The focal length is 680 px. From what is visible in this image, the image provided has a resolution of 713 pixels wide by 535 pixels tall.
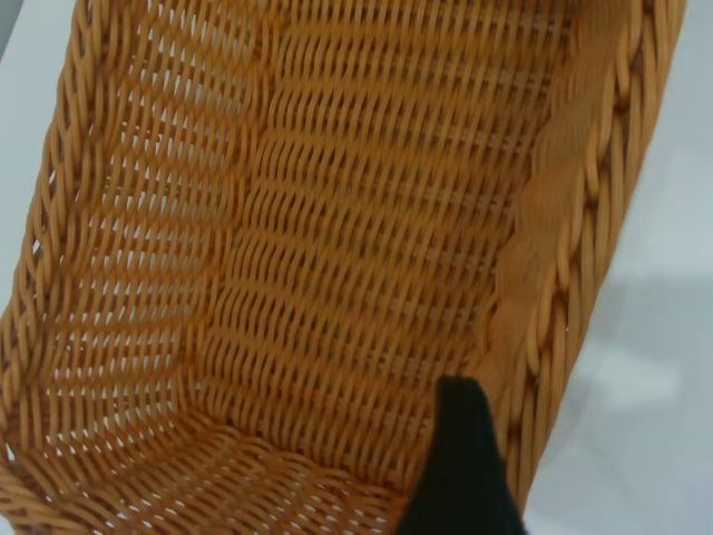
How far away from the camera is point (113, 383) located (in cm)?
30.1

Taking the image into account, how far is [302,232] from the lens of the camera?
11.96 inches

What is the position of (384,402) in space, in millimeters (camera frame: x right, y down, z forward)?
(9, 53, 285)

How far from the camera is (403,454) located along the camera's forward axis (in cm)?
28.3

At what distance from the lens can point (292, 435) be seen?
0.302 metres

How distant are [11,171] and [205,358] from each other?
0.572 ft

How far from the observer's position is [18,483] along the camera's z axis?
251mm

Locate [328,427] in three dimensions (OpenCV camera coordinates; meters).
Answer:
(-0.015, 0.066, 0.295)

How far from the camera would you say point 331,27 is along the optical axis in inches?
11.94

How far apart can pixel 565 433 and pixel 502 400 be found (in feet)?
0.293

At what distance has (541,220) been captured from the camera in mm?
226

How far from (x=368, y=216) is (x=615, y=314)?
107mm

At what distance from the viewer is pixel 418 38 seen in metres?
0.286

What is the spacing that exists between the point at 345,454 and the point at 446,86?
0.527 feet

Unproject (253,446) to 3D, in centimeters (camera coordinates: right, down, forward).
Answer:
(-4.9, 7.6, 30.4)

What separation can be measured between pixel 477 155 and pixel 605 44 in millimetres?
74

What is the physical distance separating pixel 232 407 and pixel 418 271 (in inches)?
4.28

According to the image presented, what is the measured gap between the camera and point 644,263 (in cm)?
25.7
